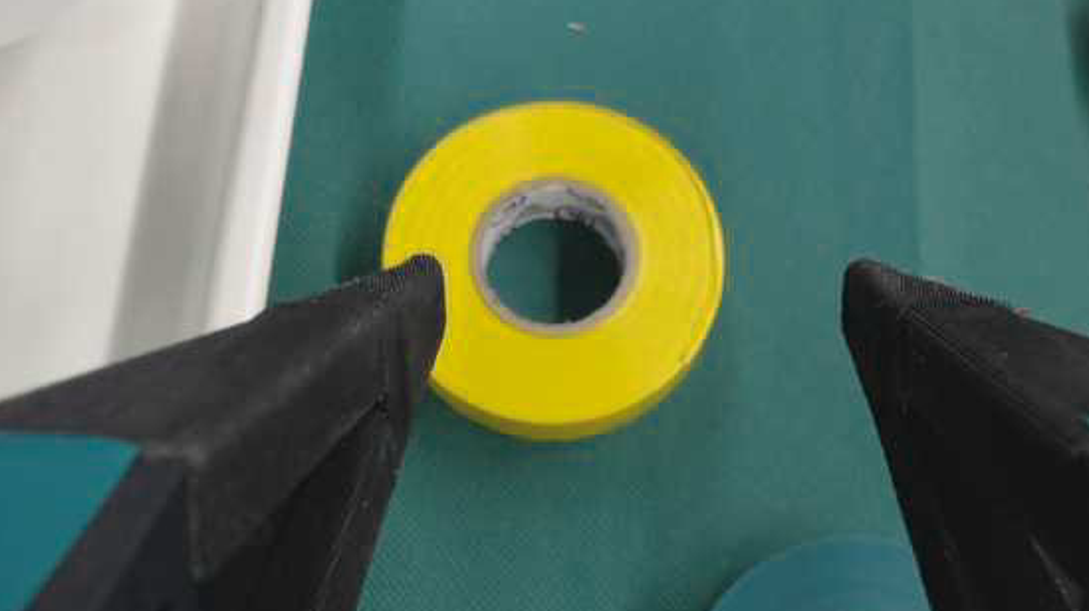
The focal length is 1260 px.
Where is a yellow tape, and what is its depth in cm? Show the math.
Position in the image: (544, 159)
Opposite edges: (498, 112), (626, 420)
Size in the image = √((626 - 498)² + (420 - 112)²) = 334 px
Real size ≈ 7.4 cm
Depth = focal length · real size / size in the image = 1260 · 7.4 / 334 = 27.9 cm
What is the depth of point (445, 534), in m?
0.27
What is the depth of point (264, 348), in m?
0.12
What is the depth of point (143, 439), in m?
0.10
